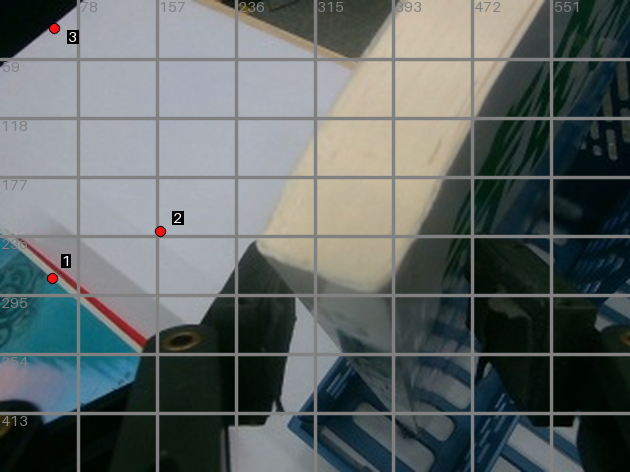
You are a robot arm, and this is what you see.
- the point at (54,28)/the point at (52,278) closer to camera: point at (52,278)
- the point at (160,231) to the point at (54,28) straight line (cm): 31.5
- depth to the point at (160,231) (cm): 36.6
